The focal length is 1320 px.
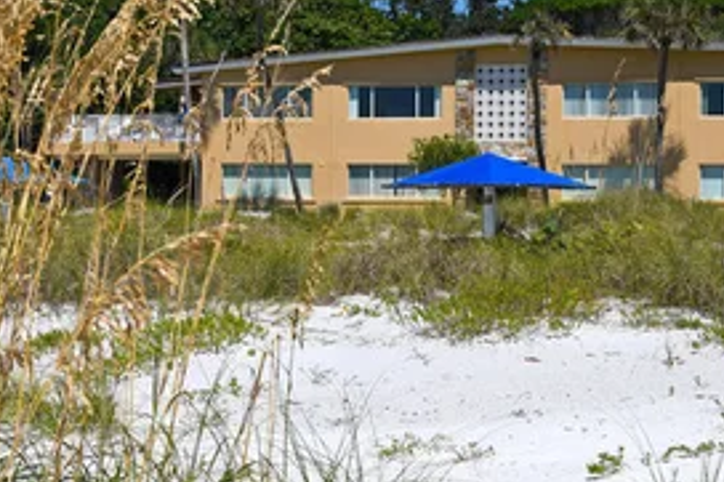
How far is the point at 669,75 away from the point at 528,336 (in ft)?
93.3

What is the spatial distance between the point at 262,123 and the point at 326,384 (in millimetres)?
5417

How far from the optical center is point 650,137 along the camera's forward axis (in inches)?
1454

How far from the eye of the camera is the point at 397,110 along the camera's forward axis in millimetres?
38096

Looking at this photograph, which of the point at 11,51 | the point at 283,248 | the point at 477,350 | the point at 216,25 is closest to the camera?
the point at 11,51

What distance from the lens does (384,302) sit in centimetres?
1133

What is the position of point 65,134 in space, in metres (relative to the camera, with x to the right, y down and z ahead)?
(-0.65, -0.24, 2.94)

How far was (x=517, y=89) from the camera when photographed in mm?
37853

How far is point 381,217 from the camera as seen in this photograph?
1939 centimetres

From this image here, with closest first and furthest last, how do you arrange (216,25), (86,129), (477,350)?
(86,129) < (477,350) < (216,25)

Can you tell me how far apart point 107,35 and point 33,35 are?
517 mm

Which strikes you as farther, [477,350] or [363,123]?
[363,123]

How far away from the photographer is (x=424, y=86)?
125ft

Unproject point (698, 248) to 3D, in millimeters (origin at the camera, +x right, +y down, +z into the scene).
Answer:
(3156, 74, 12329)

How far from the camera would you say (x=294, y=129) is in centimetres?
3798

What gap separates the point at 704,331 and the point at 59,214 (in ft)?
24.6

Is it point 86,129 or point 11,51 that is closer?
point 11,51

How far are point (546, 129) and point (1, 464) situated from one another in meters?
34.8

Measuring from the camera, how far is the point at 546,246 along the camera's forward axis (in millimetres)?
15502

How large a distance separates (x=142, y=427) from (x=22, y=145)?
3315 millimetres

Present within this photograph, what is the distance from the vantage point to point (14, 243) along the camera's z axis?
2.86 metres

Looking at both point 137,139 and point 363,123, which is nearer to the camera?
point 137,139

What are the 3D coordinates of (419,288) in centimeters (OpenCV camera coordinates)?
(50, 42, 1160)
